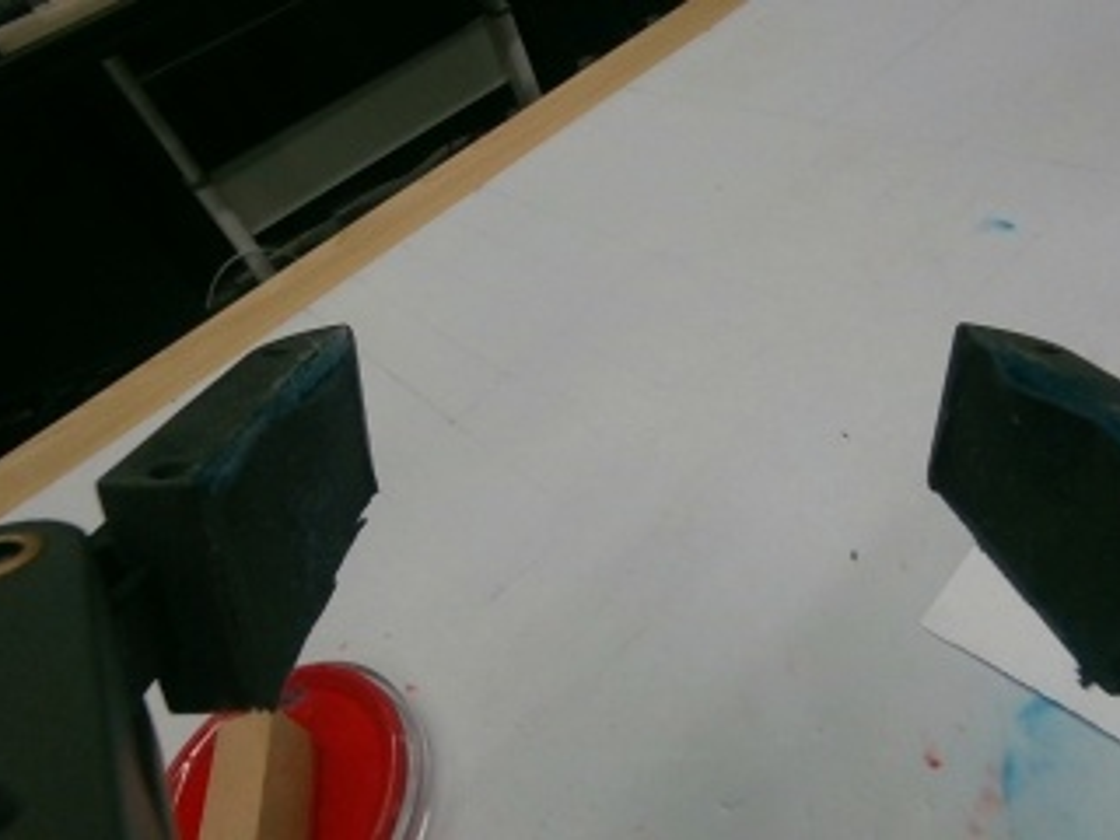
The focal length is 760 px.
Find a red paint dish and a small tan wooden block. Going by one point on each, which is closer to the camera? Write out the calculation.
Red paint dish: at (351, 712), depth: about 20.8 cm
Small tan wooden block: at (260, 792), depth: about 17.2 cm
Comparison: 17.2 < 20.8
Closer: small tan wooden block
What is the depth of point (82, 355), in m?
1.501
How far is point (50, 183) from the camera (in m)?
1.355
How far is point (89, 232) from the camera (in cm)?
141.8
